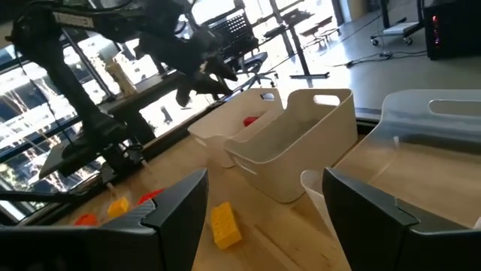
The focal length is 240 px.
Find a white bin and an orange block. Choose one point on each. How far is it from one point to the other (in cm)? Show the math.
White bin: pixel (219, 127), depth ≈ 59.5 cm
Orange block: pixel (228, 236), depth ≈ 31.3 cm
Gap across the image ≈ 15.6 cm
Depth gap = 59.5 − 31.3 = 28.2 cm
Straight-line distance = √(gap across the image² + depth gap²) = √(15.6² + 28.2²) = 32.2 cm
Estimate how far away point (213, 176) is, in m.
0.495
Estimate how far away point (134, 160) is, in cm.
70.1
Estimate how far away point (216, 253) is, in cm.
32.0
